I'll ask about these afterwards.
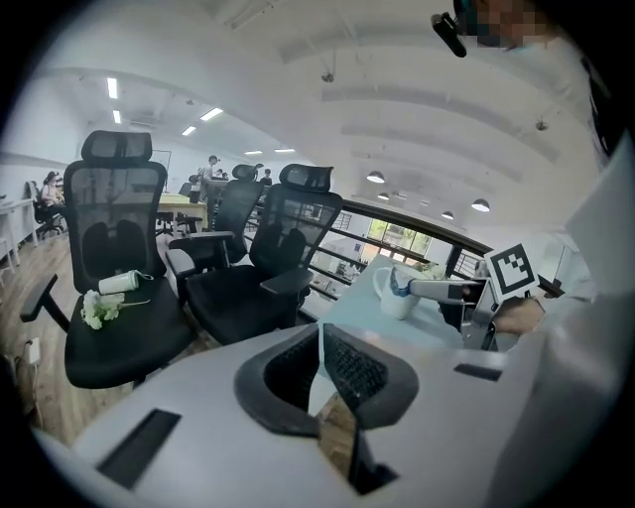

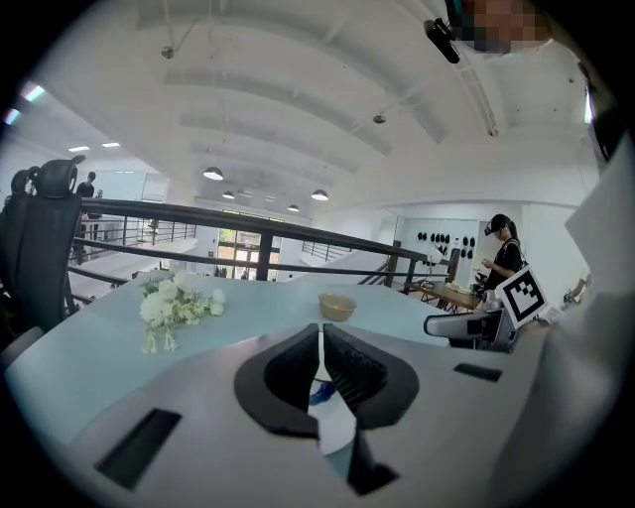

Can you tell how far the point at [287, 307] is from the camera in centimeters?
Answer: 42.7 centimeters.
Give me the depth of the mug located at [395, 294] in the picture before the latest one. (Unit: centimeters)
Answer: 24.5 centimeters.
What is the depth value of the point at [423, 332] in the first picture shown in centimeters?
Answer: 23.2 centimeters.
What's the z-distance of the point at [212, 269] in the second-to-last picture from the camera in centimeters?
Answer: 86.5 centimeters.
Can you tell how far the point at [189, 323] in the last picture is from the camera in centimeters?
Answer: 23.3 centimeters.
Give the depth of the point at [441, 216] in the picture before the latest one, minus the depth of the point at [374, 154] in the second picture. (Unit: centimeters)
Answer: 209.7 centimeters.
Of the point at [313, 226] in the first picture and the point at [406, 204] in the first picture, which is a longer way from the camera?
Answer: The point at [406, 204] in the first picture.
